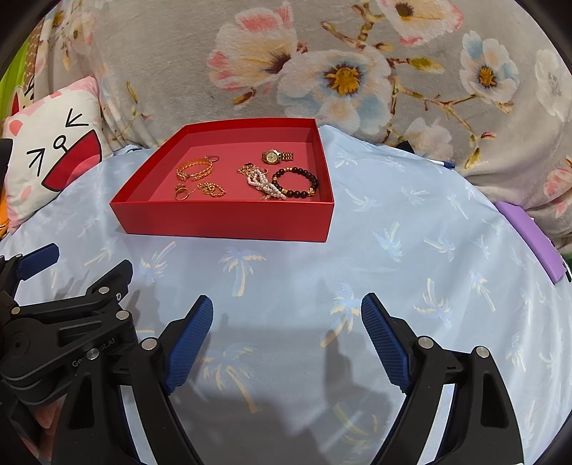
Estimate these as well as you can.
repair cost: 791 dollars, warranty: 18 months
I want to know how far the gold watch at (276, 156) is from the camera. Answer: 315 mm
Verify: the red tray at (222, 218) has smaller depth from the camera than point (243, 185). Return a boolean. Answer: True
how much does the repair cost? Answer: 791 dollars
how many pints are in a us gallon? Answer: there are 8 pints in a us gallon.
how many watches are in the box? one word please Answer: one
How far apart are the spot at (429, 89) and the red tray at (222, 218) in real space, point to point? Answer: 435 mm
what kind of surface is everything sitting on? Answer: a light blue patterned cloth
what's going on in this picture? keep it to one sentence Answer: a black gripper is held over a light blue patterned cloth, facing an open red box with some jewelry in it.
